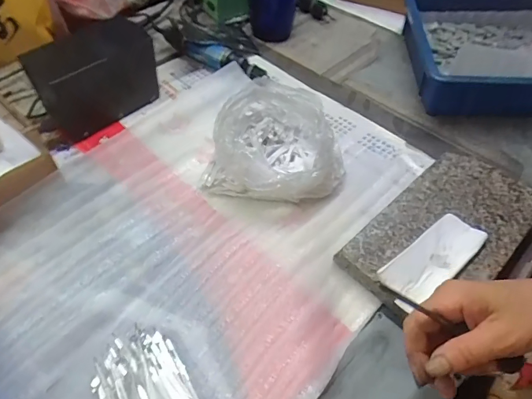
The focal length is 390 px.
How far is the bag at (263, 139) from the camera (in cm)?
49.0
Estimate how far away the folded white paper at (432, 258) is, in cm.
40.8
